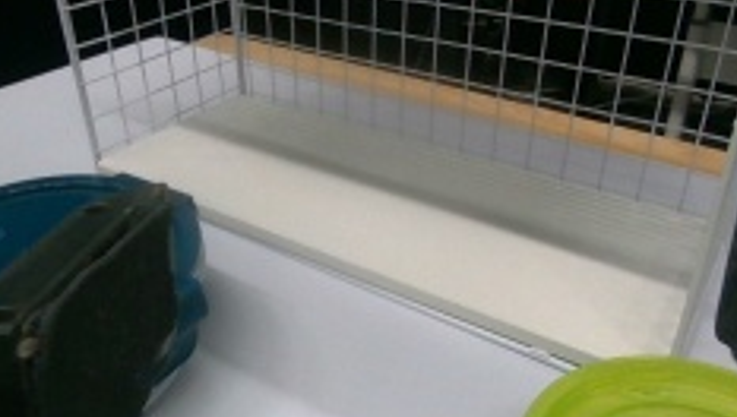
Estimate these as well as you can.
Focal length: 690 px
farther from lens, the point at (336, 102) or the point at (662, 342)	point at (336, 102)
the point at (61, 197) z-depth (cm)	36.2
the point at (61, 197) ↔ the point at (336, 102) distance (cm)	30.1
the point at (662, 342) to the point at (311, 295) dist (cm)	18.1
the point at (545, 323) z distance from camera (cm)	34.0
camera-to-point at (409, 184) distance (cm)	45.9
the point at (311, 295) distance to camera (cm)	38.2
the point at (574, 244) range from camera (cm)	39.8
